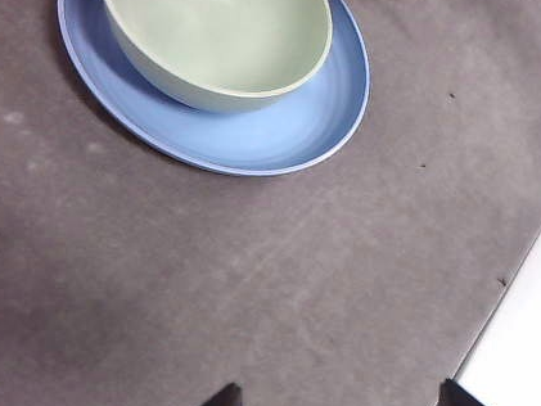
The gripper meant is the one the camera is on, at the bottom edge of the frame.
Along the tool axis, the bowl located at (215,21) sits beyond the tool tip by 33 centimeters.
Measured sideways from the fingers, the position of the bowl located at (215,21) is 9 centimeters left.
